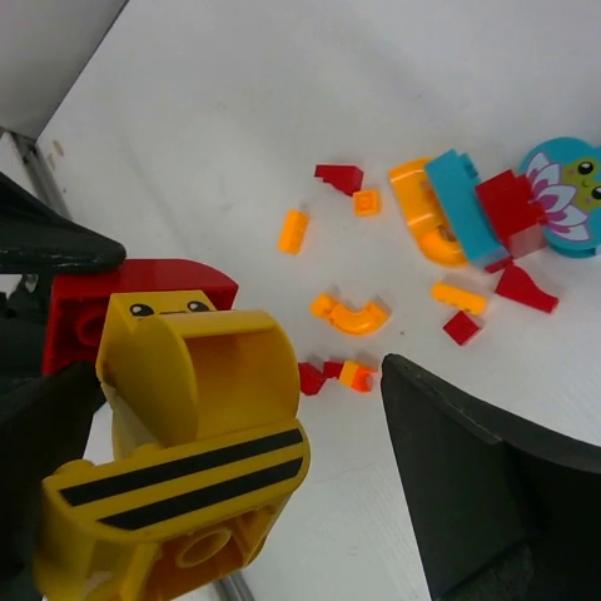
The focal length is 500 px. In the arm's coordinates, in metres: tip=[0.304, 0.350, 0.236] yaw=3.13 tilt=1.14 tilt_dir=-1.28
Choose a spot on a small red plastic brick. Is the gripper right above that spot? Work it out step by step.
Small red plastic brick: at (516, 284)
Spot straight below the gripper: (237, 368)
Error right in the picture ≈ 0.061 m
Error up in the picture ≈ 0.052 m
Picture right, in the arm's axes = (cos(yaw), sin(yaw)) = (cos(3.13), sin(3.13)) = (-1.000, 0.012)
Picture up, in the arm's axes = (-sin(yaw), cos(yaw)) = (-0.012, -1.000)
Move = error right × picture right + error up × picture up = 0.061 × (-1.000, 0.012) + 0.052 × (-0.012, -1.000) = (-0.062, -0.051) m
Target = tip + move = (0.304, 0.350) + (-0.062, -0.051) = (0.242, 0.299) m
Length of the move = √((-0.062)² + (-0.051)²) = 0.080 m
Lined up (within 0.02 m)? 0.080 ≥ 0.02, so no
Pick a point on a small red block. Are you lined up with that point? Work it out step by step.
Small red block: at (462, 326)
Spot straight below the gripper: (237, 368)
Error right in the picture ≈ 0.029 m
Error up in the picture ≈ 0.031 m
Picture right, in the arm's axes = (cos(yaw), sin(yaw)) = (cos(3.13), sin(3.13)) = (-1.000, 0.012)
Picture up, in the arm's axes = (-sin(yaw), cos(yaw)) = (-0.012, -1.000)
Move = error right × picture right + error up × picture up = 0.029 × (-1.000, 0.012) + 0.031 × (-0.012, -1.000) = (-0.029, -0.031) m
Target = tip + move = (0.304, 0.350) + (-0.029, -0.031) = (0.275, 0.319) m
Length of the move = √((-0.029)² + (-0.031)²) = 0.042 m
Lined up (within 0.02 m)? 0.042 ≥ 0.02, so no
